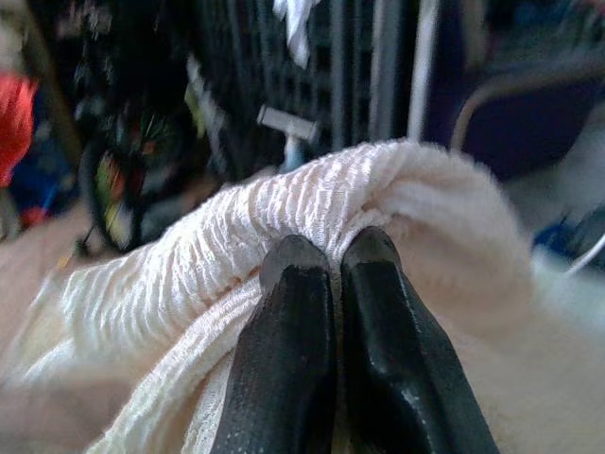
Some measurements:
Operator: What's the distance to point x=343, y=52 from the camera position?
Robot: 96.7 cm
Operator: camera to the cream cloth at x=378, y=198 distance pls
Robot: 10.1 cm
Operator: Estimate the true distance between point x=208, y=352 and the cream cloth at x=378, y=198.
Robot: 5.6 cm
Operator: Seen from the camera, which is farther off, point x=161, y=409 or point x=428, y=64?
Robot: point x=428, y=64
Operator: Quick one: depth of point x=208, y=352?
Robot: 8.7 cm
